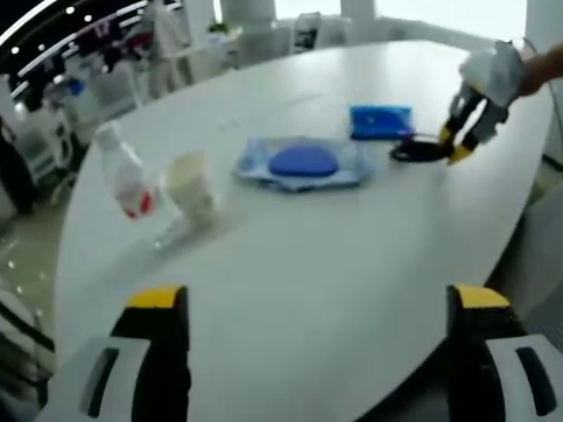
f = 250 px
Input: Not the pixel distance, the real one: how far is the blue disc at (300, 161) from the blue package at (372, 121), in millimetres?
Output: ~179 mm
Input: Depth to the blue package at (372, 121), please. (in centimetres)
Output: It's about 46.5 cm away.
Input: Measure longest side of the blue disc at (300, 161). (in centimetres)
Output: I'd put the blue disc at (300, 161) at 10.5 cm.
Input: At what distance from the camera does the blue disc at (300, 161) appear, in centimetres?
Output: Approximately 38.8 cm.
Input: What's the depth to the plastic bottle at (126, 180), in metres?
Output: Somewhere near 0.215 m.
